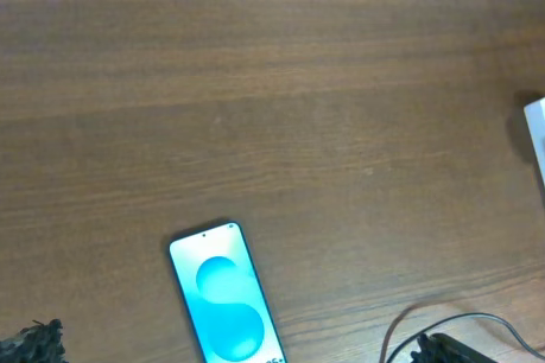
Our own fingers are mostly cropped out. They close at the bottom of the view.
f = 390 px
the phone near <223, 294> L/R of the gripper - Left
the phone near <223, 294> along-axis offset from the gripper tips - 22.9 cm
